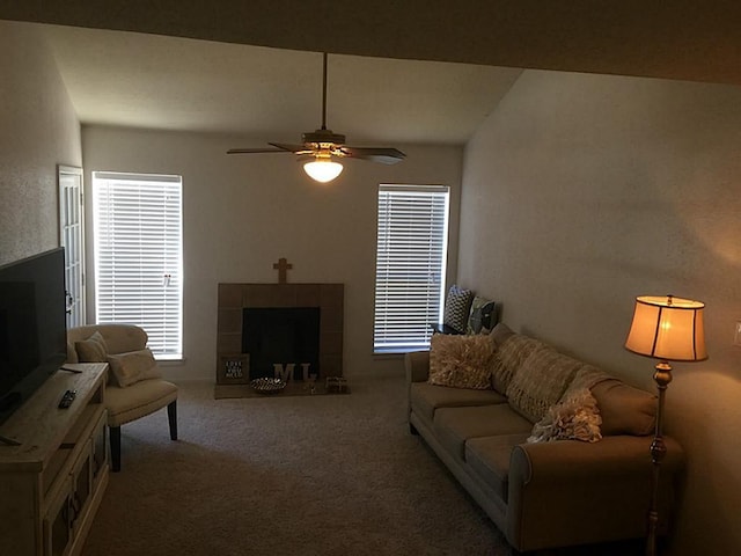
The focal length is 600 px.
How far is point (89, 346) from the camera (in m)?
3.999
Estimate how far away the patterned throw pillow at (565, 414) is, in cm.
317.2
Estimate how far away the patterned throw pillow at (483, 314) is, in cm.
537.3
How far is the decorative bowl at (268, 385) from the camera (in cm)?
567.4
